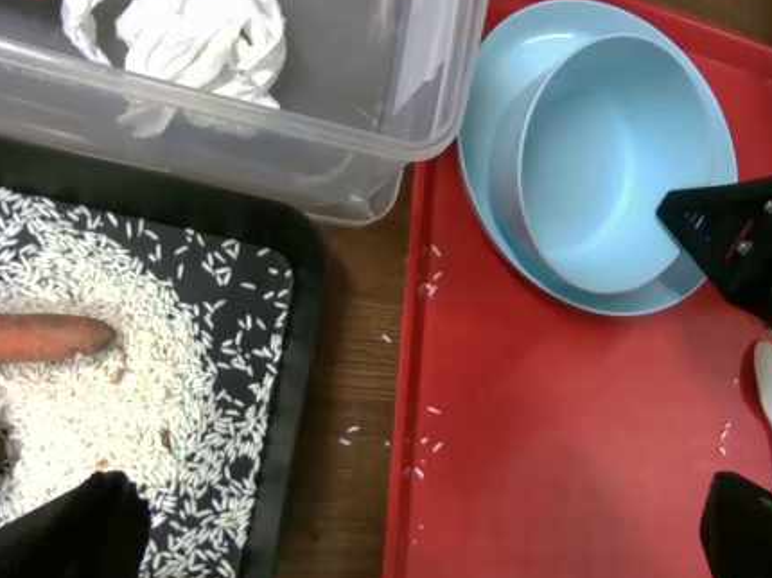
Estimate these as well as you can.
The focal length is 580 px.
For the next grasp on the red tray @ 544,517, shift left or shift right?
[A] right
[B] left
[A]
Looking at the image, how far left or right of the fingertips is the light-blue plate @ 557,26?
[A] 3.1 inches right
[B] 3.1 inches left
[A]
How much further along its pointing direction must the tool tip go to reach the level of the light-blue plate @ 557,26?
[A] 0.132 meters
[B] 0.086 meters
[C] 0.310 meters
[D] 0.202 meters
[C]
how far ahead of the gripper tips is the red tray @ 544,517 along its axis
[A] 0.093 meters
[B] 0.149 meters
[B]
